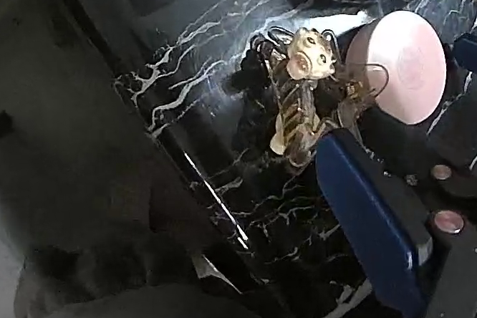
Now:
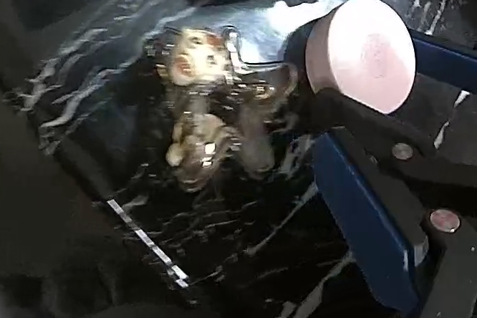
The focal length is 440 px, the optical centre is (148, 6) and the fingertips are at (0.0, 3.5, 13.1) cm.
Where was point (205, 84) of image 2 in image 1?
[314, 79]
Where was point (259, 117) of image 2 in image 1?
[353, 113]
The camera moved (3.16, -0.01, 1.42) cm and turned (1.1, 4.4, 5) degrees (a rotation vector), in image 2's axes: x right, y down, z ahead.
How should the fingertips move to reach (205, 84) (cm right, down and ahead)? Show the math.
In image 1: (314, 79)
Lens distortion: too large to triangulate
Depth: about 13.6 cm
Right of the camera = (x - centre x) * depth / focal length = (205 - 148) * 13.6 / 440 = 1.8 cm
Down from the camera = (y - centre y) * depth / focal length = (84 - 6) * 13.6 / 440 = 2.4 cm
Offset = (right, down, depth) - fingertips = (1.8, 2.4, 13.6) - (0.0, 3.5, 13.1) = (1.8, -1.1, 0.5) cm
Between the fingers? maybe
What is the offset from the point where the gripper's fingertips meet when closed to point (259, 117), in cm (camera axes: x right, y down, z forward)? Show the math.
In image 1: (353, 113)
Lens distortion: too large to triangulate
Depth: about 14.7 cm
Right of the camera: about 3.9 cm
Down from the camera: about 3.9 cm
Offset = (right, down, depth) - fingertips = (3.9, 3.9, 14.7) - (0.0, 3.5, 13.1) = (3.9, 0.4, 1.6) cm
Between the fingers? maybe
